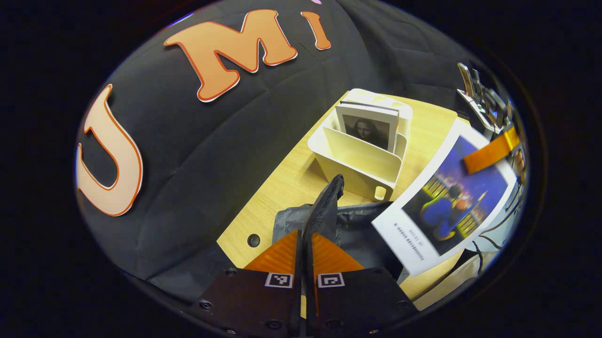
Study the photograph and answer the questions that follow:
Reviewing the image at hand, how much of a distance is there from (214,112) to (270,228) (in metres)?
0.438

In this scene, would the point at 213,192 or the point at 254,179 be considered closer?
the point at 213,192

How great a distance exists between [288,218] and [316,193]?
0.460 feet

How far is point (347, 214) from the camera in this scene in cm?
37.0

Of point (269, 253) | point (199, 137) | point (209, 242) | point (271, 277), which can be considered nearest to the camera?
point (271, 277)

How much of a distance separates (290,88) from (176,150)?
426 mm

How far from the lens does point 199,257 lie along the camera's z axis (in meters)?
0.425

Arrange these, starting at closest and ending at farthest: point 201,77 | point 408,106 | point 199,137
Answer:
point 201,77
point 199,137
point 408,106

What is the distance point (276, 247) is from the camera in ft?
0.335

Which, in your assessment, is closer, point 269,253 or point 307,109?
point 269,253

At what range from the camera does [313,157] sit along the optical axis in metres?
0.600

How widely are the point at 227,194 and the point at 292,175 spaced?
0.257 meters

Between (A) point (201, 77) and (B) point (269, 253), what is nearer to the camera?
(B) point (269, 253)

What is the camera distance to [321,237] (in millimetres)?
122

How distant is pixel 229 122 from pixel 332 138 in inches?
11.68

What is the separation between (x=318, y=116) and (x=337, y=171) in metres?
0.427

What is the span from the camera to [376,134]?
34.4cm

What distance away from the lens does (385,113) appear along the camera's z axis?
0.272 metres

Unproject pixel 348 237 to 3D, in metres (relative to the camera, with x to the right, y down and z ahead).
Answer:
(0.130, 0.202, 0.354)

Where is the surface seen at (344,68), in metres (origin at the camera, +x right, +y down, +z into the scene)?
(0.245, -0.644, 0.617)

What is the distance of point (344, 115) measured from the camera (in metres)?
0.371

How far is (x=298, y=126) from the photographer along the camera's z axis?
2.000ft

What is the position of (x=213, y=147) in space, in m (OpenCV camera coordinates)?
(-0.233, -0.072, 0.351)
